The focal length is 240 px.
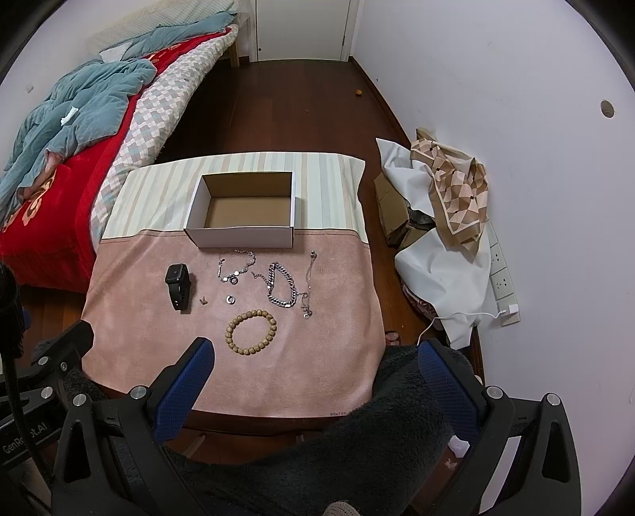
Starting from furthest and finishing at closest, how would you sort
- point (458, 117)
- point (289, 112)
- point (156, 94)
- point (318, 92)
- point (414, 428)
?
point (318, 92), point (289, 112), point (458, 117), point (156, 94), point (414, 428)

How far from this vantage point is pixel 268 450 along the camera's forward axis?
65.3cm

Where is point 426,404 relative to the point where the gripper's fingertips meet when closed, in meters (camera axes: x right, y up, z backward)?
(0.141, -0.136, -0.128)

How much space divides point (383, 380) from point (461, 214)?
598 mm

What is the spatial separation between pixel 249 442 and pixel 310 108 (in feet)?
5.70

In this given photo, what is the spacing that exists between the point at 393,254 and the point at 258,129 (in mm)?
1001

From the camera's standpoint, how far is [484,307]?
72.0 centimetres

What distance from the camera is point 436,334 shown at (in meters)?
0.80

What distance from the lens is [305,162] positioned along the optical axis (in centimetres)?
51.5

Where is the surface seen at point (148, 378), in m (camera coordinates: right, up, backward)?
(-0.289, -0.187, -0.318)

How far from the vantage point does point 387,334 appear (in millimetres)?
796

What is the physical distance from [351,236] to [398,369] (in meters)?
0.25

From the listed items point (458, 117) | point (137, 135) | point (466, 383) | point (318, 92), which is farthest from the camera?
point (318, 92)

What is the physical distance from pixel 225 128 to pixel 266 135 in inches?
10.71

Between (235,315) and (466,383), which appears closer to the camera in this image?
(466,383)

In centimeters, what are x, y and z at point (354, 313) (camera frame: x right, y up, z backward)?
(6.3, -7.2, -39.5)

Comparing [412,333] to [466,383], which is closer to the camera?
[466,383]

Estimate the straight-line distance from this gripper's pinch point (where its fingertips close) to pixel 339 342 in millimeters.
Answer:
262

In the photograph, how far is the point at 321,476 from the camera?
8.92 inches

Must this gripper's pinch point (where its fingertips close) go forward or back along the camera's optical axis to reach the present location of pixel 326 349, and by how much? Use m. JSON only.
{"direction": "forward", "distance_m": 0.241}

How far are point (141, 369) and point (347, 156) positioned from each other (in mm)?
633

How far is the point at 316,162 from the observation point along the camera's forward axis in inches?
20.35

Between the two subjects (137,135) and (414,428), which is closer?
(414,428)

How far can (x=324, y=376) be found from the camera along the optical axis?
35.3cm

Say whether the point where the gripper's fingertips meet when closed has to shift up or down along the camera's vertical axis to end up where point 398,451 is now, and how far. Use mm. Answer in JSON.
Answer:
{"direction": "down", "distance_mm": 186}

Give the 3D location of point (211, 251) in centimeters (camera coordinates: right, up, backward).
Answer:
(-19.0, 3.3, -41.6)

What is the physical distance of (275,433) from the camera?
1.040 feet
